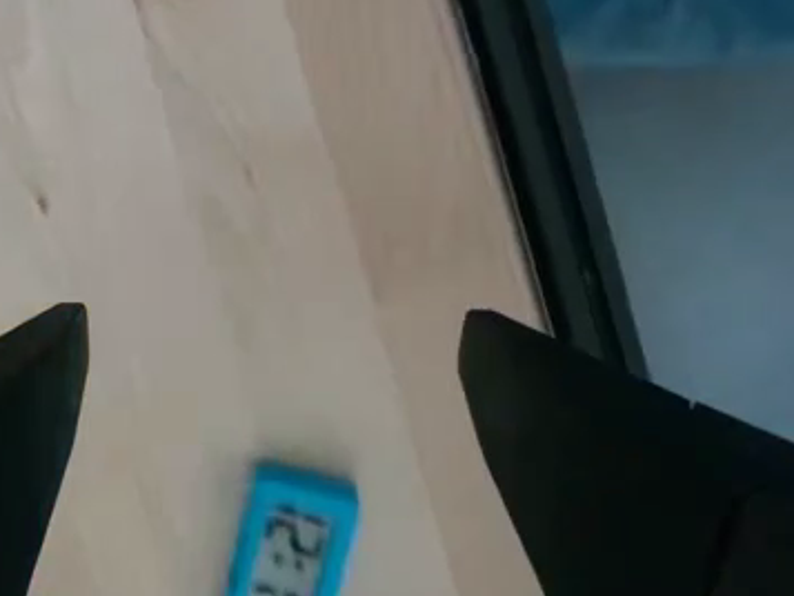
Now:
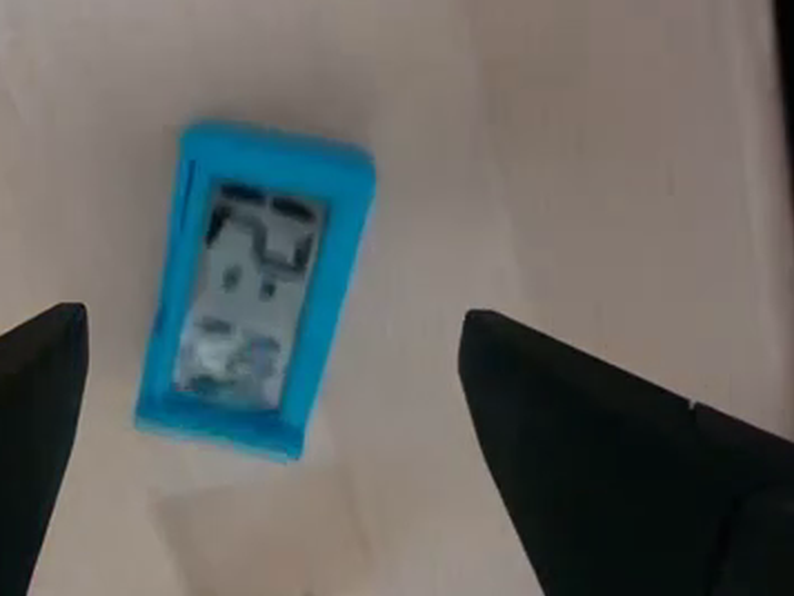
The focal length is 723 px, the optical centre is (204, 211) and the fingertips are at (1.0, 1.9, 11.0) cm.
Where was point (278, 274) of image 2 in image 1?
[305, 556]
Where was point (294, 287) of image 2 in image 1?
[313, 565]
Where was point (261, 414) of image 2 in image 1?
out of view
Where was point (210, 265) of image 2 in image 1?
[265, 550]
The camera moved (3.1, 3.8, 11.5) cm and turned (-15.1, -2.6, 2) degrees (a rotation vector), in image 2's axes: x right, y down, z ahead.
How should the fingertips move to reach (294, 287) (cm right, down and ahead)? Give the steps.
In image 1: (313, 565)
Lens distortion: too large to triangulate
Depth: about 13.6 cm
Right of the camera = (x - centre x) * depth / focal length = (294 - 204) * 13.6 / 723 = 1.7 cm
Down from the camera = (y - centre y) * depth / focal length = (287 - 211) * 13.6 / 723 = 1.4 cm
From the fingertips = (right, down, depth) - fingertips = (1.7, 1.4, 13.6) - (1.0, 1.9, 11.0) = (0.7, -0.5, 2.6) cm
Is that point where the fingertips would close? no
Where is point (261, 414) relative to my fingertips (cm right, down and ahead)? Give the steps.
In image 1: out of view, so can't triangulate
Depth: about 14.6 cm
Right of the camera = (x - centre x) * depth / focal length = (261 - 204) * 14.6 / 723 = 1.2 cm
Down from the camera = (y - centre y) * depth / focal length = (414 - 211) * 14.6 / 723 = 4.1 cm
From the fingertips = (right, down, depth) - fingertips = (1.2, 4.1, 14.6) - (1.0, 1.9, 11.0) = (0.2, 2.2, 3.6) cm
Is that point where the fingertips would close? no
